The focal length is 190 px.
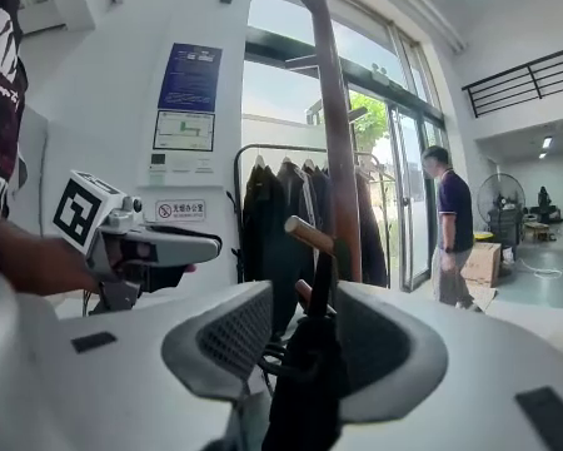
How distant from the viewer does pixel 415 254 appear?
6.843 ft

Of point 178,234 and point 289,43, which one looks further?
point 289,43

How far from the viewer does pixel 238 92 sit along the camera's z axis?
2.936 ft

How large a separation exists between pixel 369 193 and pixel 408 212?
143.2 cm

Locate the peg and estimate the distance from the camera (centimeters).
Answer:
(308, 238), 18.2 centimeters

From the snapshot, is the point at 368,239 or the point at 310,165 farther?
the point at 310,165

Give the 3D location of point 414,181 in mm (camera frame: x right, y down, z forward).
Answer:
(1710, -526, 2021)

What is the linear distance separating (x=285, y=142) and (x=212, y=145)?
27.40 inches

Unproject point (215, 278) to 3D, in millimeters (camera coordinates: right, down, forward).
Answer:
(-333, 274, 956)

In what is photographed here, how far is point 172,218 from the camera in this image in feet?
2.89

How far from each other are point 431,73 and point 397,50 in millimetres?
982

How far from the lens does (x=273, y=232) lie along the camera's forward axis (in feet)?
2.68

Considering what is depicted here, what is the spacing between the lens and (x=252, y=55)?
3.873ft

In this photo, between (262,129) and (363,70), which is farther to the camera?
(363,70)

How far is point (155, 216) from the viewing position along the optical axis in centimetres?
85.0

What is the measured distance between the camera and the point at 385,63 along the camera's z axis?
193.7cm

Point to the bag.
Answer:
(302, 375)

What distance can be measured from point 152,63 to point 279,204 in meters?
1.06

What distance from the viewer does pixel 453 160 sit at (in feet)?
7.80
